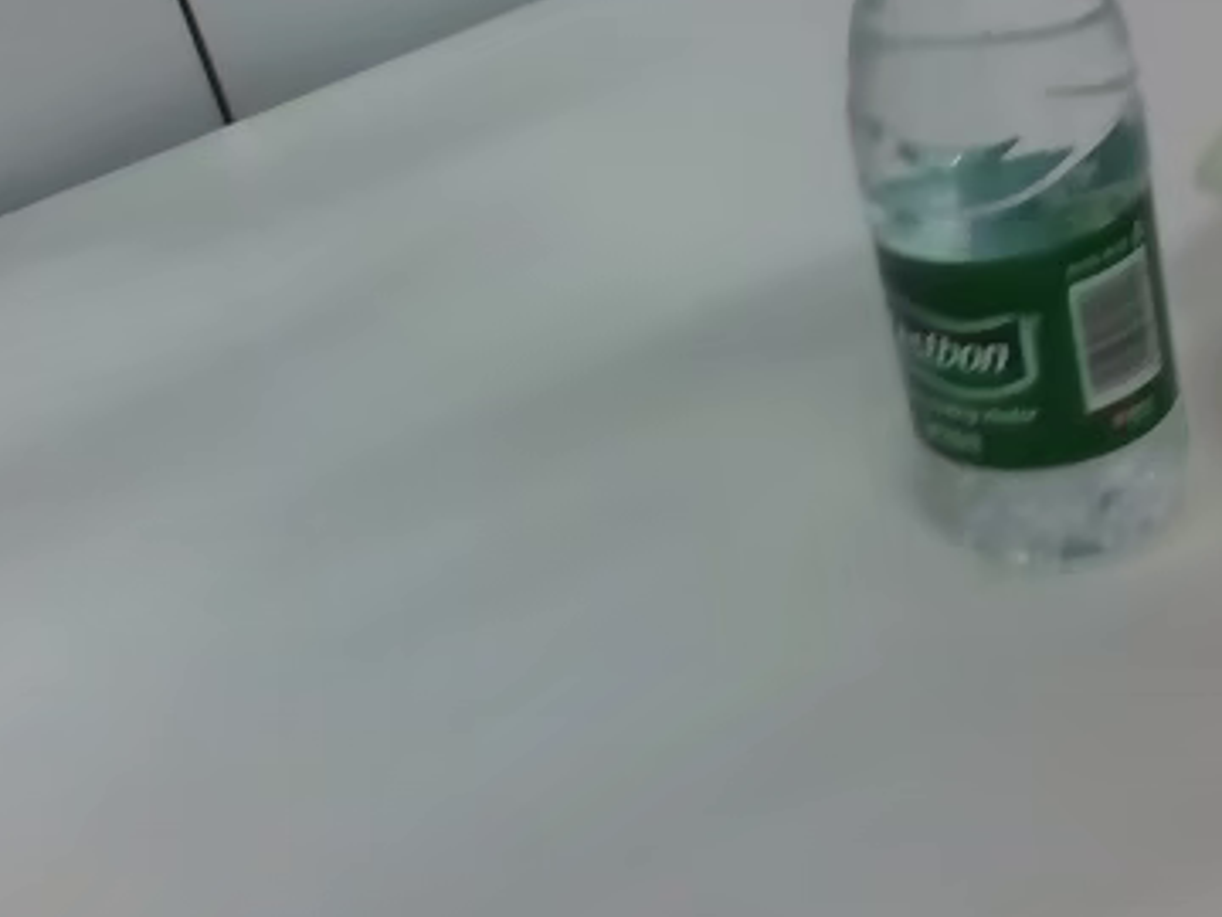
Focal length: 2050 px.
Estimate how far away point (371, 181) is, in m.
0.777
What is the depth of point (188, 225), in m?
0.789
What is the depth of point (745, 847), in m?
0.420
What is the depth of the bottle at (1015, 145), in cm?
41.1
